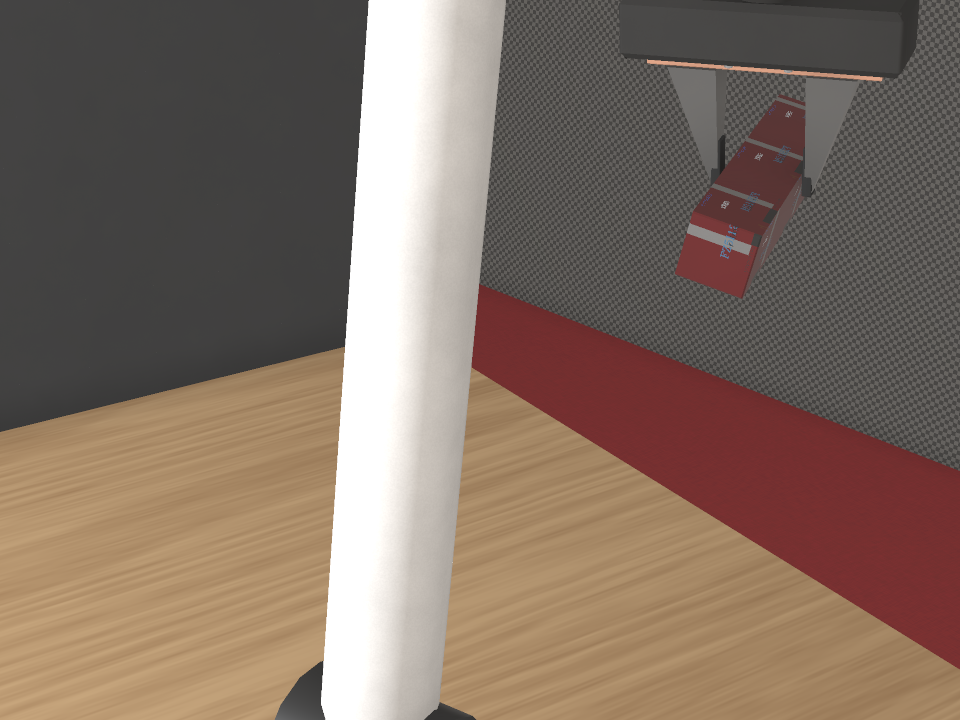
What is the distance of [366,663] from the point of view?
76.5 cm

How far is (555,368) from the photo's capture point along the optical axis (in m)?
3.497

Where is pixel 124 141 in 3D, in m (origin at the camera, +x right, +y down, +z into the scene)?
(-0.255, -0.157, 1.260)

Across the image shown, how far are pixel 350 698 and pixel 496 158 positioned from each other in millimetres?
3025

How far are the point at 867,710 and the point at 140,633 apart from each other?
0.432 m

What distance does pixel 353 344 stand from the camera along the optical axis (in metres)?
0.726

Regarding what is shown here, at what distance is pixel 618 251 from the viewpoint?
3580 mm

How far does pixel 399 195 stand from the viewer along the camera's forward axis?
69.3cm

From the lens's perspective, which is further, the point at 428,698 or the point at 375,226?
the point at 428,698

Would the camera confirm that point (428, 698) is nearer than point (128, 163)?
Yes

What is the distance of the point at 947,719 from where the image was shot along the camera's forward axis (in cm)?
101.2

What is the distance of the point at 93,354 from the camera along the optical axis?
1.308 meters

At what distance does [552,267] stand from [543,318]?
0.110 metres

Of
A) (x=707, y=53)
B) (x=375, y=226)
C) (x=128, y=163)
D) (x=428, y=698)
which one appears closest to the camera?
(x=375, y=226)

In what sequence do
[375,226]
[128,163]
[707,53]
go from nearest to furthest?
[375,226]
[707,53]
[128,163]

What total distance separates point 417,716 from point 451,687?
0.242 metres

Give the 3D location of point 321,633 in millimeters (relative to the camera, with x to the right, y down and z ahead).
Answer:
(-96, 166, 1065)

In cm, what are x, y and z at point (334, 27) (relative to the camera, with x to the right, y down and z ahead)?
(-11.0, -25.2, 133.0)

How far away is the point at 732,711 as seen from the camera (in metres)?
1.010

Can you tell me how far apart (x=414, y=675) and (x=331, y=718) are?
46 mm

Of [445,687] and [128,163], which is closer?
[445,687]

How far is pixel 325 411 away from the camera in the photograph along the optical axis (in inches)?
52.70

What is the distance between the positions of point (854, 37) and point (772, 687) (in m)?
0.378
